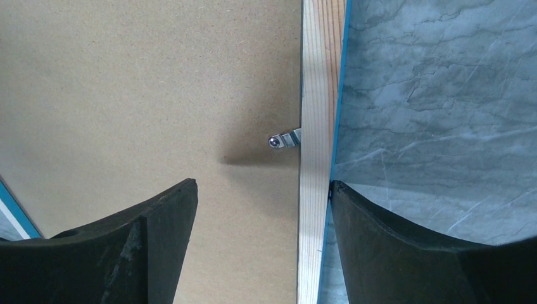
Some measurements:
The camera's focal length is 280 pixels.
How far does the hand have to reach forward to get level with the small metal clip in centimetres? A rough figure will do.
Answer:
Approx. 2 centimetres
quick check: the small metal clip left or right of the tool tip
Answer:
Right
